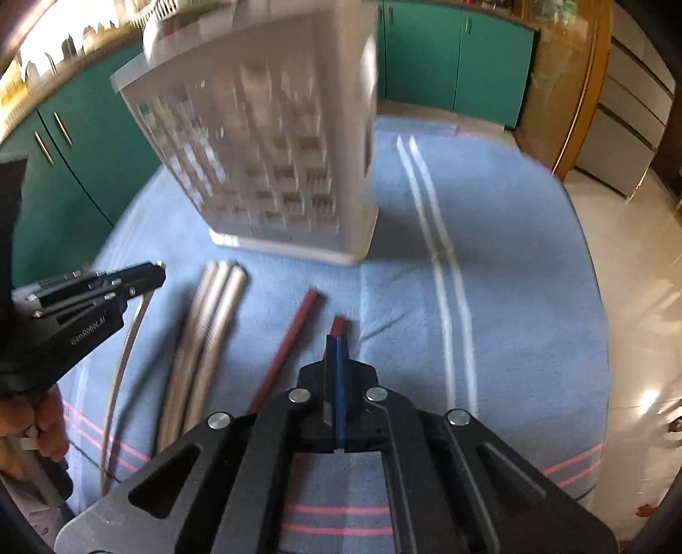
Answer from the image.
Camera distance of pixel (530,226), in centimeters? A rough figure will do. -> 18
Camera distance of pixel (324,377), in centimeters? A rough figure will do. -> 9
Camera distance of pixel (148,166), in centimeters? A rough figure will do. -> 54
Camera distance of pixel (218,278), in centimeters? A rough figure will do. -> 17
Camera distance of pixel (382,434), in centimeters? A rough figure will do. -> 7
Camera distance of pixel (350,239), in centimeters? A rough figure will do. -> 16
